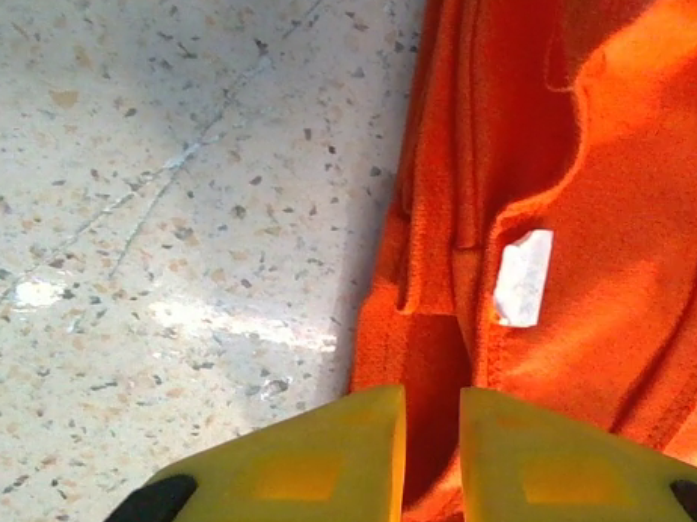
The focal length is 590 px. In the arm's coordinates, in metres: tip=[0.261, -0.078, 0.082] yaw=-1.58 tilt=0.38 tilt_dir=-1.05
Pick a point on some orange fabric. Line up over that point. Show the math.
Orange fabric: at (660, 76)
Spot straight below the gripper: (345, 258)
Error right in the image ≈ 0.079 m
Error up in the image ≈ 0.048 m
Image right, in the arm's axes = (cos(yaw), sin(yaw)) = (cos(-1.58), sin(-1.58)) = (-0.009, -1.000)
Image up, in the arm's axes = (-sin(yaw), cos(yaw)) = (1.000, -0.009)
Move = error right × image right + error up × image up = 0.079 × (-0.009, -1.000) + 0.048 × (1.000, -0.009) = (0.047, -0.079) m
Goal = tip + move = (0.261, -0.078) + (0.047, -0.079) = (0.308, -0.157) m
Distance to move = √(0.047² + (-0.079)²) = 0.092 m
Lined up before moving (within 0.02 m)? 0.092 ≥ 0.02, so no
